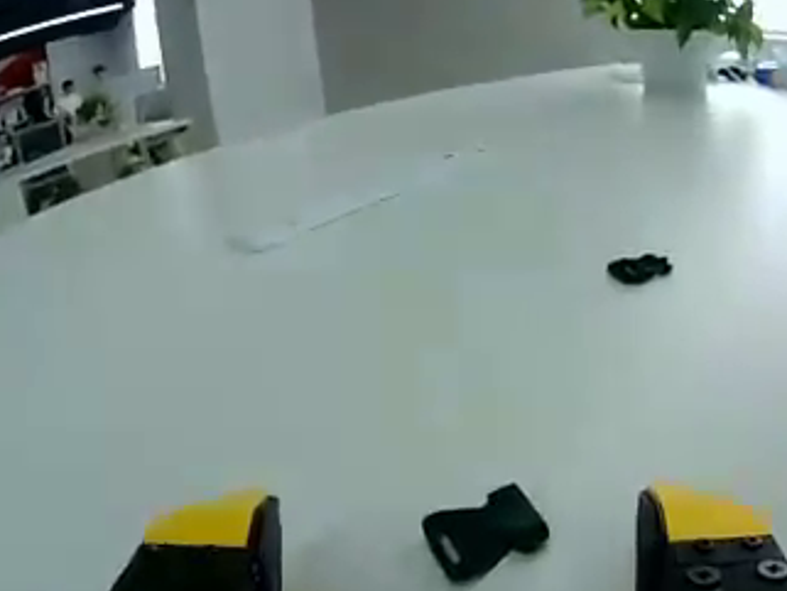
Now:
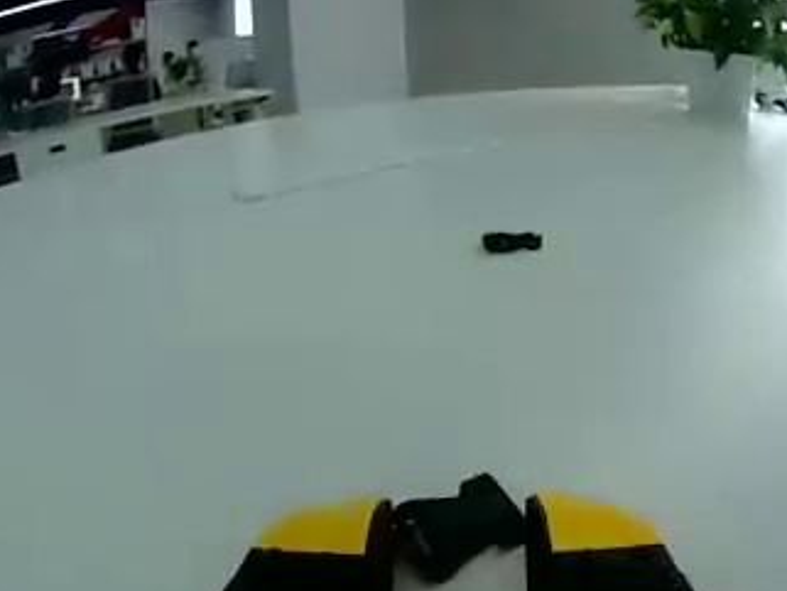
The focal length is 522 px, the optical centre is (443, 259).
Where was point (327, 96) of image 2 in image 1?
[249, 120]
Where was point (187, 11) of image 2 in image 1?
[88, 48]
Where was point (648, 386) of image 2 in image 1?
out of view
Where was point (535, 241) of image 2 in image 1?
[657, 265]
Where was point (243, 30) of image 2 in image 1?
[148, 62]
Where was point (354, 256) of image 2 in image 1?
[462, 316]
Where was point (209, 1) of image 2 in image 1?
[109, 36]
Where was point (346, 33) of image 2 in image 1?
[259, 51]
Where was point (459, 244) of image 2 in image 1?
[572, 280]
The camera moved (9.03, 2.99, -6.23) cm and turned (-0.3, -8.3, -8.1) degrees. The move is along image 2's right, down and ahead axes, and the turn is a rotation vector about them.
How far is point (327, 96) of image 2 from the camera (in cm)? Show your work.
Match in image 1: (249, 120)
Lens distortion: too large to triangulate
Depth by eye ≈ 285.6 cm
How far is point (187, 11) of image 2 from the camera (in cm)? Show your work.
Match in image 1: (88, 48)
Lens distortion: too large to triangulate
Depth by eye ≈ 473.8 cm
